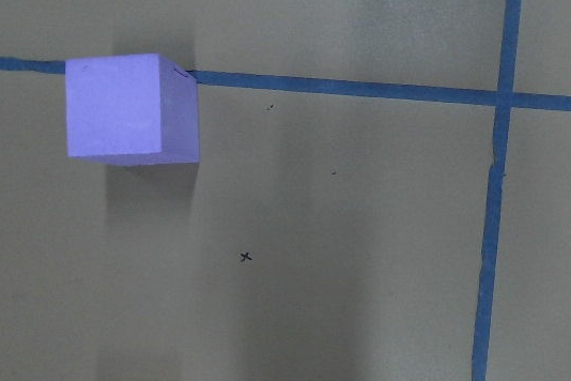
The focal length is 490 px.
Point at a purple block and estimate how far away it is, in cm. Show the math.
Position in the image: (133, 103)
Edges: (66, 113), (196, 107)
Size in the image = √((196 − 66)² + (113 − 107)²) = 130 px
Physical size ≈ 8.0 cm
Distance from the camera = focal length × physical size ÷ size in the image = 490 × 8.0 ÷ 130 = 30.2 cm
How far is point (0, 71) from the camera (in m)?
0.368
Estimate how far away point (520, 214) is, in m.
0.332
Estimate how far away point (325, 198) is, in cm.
34.3
